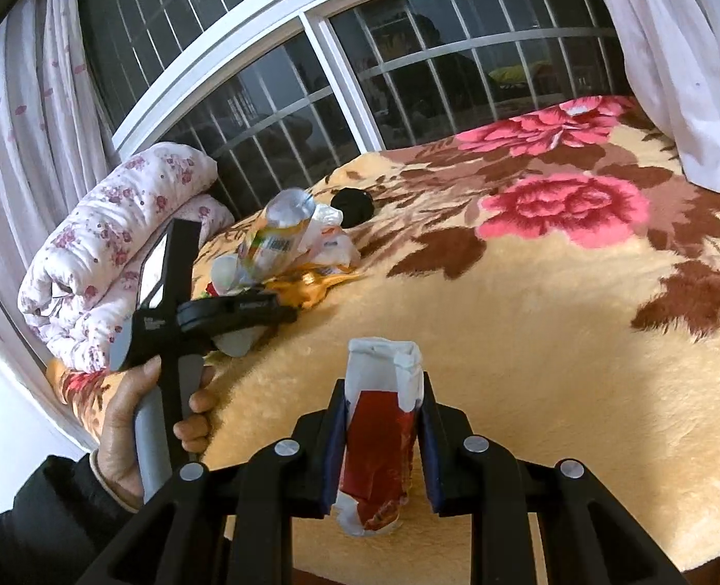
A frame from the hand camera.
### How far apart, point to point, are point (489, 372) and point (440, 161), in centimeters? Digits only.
47

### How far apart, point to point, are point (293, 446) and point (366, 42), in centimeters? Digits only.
84

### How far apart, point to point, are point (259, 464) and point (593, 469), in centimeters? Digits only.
12

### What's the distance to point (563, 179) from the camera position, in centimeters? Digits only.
33

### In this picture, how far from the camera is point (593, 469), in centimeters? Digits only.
9

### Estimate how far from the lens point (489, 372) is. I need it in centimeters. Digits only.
16

